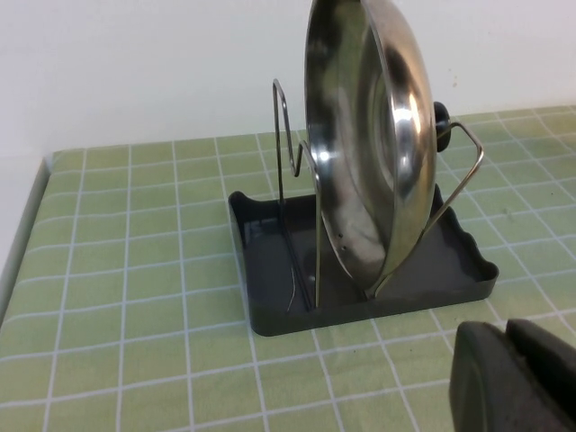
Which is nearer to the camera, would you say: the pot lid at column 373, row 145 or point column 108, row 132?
the pot lid at column 373, row 145

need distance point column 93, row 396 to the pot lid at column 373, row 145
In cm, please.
approximately 28 cm

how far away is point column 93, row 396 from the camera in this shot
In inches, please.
approximately 15 in

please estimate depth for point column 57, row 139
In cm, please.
approximately 62 cm

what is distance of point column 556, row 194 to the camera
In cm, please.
approximately 57 cm

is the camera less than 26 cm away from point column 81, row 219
no

